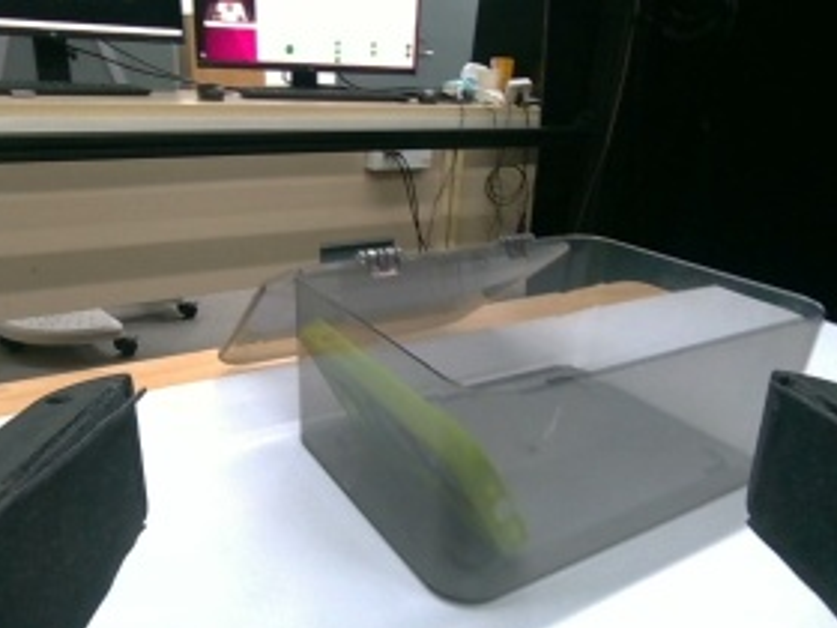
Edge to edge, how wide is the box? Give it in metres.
0.250 meters
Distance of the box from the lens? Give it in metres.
0.467 meters
